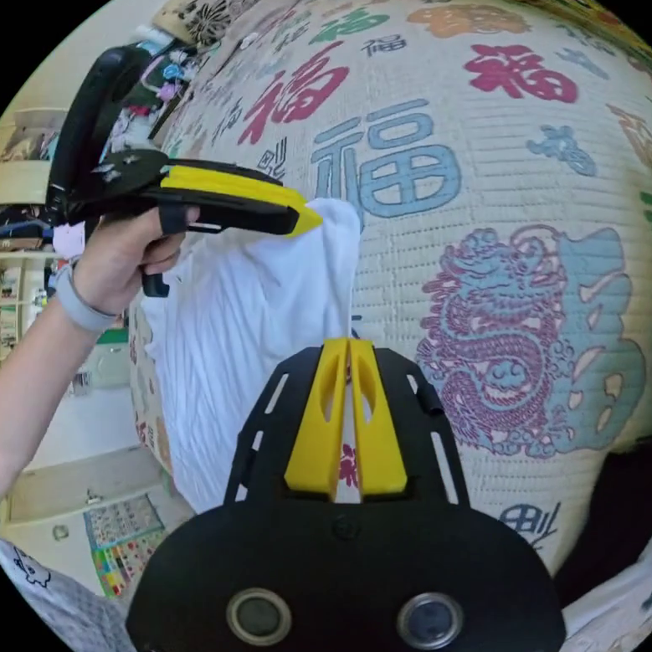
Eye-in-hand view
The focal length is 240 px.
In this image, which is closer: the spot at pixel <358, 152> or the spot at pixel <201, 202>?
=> spot at pixel <201, 202>
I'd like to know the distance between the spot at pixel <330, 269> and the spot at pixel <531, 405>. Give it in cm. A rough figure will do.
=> 17
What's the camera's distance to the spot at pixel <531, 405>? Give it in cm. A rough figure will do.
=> 10
